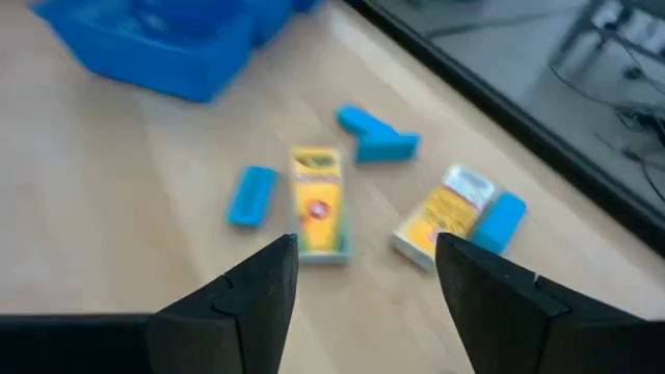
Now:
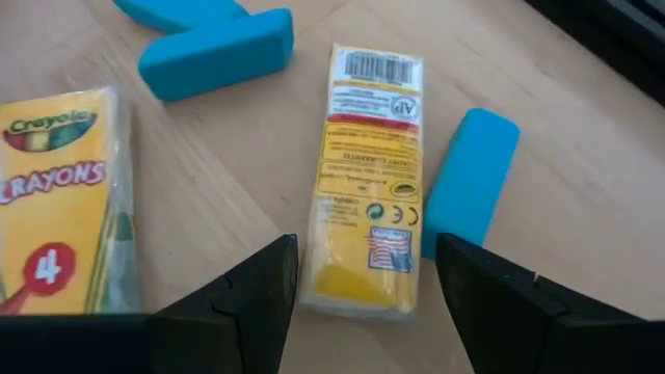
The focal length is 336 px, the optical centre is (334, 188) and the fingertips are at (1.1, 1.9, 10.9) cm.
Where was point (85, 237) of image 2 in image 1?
[333, 202]
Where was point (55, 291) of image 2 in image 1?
[323, 219]
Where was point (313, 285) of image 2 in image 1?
[403, 232]
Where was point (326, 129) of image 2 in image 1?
[433, 184]
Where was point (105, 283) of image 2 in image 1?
[341, 220]
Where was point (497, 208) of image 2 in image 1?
[512, 240]
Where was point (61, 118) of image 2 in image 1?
[320, 157]
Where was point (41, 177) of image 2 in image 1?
[313, 176]
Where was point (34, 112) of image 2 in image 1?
[309, 153]
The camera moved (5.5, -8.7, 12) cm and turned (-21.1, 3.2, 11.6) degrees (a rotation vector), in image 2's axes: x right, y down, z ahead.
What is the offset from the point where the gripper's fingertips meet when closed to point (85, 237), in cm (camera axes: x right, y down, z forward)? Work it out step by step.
Same point in image 1: (333, 202)
Lens distortion: small
Without the rotation = (333, 202) rotated by (21.1, -3.2, -11.6) degrees = (303, 77)
Parallax in x = 303 − 85 = 218 px
Pixels from centre = 303 − 334 = -31 px
Depth = (focal length × move right − pixels from centre × move ahead) ÷ parallax = (336 × 5.5 − (-31) × 12) ÷ 218 = (1848 − (-372)) ÷ 218 = 2220 ÷ 218 = 10.2 cm
Right of the camera = (x − centre x) × depth ÷ focal length = (85 − 334) × 10.2 ÷ 336 = -7.6 cm
Down from the camera = (y − centre y) × depth ÷ focal length = (237 − 188) × 10.2 ÷ 336 = 1.5 cm
From the fingertips = (right, down, depth) − fingertips = (-7.6, 1.5, 10.2) − (1.1, 1.9, 10.9) = (-8.7, -0.4, -0.7) cm
Is that point where the fingertips would close? no
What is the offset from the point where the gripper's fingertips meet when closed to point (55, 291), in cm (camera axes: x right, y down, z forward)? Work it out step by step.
Same point in image 1: (323, 219)
Lens distortion: small
Without the rotation = (323, 219) rotated by (21.1, -3.2, -11.6) degrees = (297, 97)
Parallax in x = 297 − 55 = 242 px
Pixels from centre = 297 − 334 = -37 px
Depth = (focal length × move right − pixels from centre × move ahead) ÷ parallax = (336 × 5.5 − (-37) × 12) ÷ 242 = (1848 − (-444)) ÷ 242 = 2292 ÷ 242 = 9.5 cm
Right of the camera ≈ -8.0 cm
Down from the camera ≈ 3.0 cm
From the fingertips = (right, down, depth) − fingertips = (-8.0, 3.0, 9.5) − (1.1, 1.9, 10.9) = (-9.1, 1.1, -1.4) cm
Is that point where the fingertips would close? no
